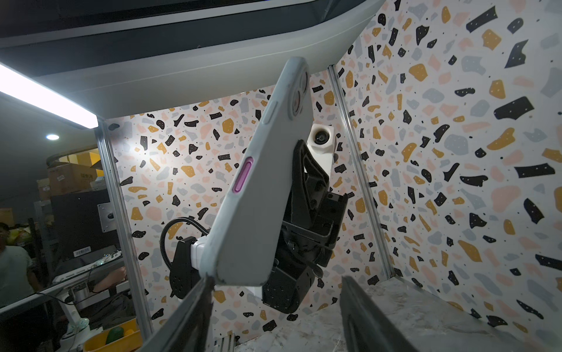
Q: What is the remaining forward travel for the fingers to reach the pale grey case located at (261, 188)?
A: 4.3 cm
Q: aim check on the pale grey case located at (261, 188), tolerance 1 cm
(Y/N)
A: N
